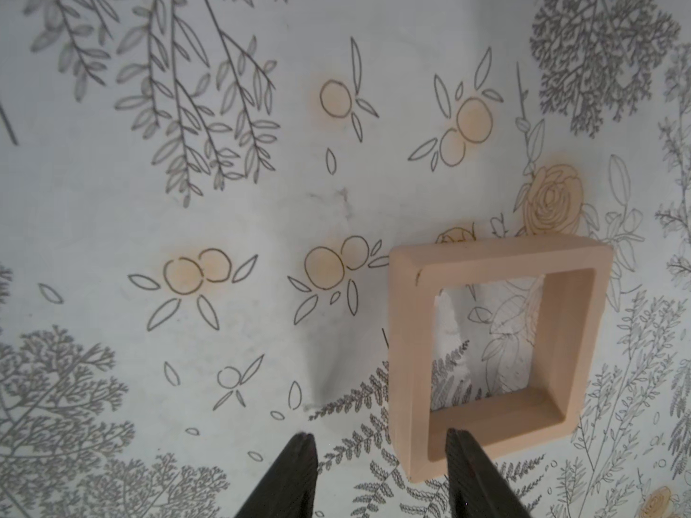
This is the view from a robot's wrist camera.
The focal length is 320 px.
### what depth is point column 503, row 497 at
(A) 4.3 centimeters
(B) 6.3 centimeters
B

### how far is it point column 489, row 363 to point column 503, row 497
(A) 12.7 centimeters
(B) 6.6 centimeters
B

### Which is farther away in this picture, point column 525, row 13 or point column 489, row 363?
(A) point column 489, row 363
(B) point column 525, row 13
A

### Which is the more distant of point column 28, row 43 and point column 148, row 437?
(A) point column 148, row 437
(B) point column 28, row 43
A

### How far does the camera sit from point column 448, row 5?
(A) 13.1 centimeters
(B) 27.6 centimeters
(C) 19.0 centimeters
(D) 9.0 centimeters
D

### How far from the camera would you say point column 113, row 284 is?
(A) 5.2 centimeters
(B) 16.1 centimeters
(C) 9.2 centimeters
C

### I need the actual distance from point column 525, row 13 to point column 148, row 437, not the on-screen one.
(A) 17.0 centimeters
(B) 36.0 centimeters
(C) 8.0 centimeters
A

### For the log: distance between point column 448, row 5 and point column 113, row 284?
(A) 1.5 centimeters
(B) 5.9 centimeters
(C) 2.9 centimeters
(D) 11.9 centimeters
D

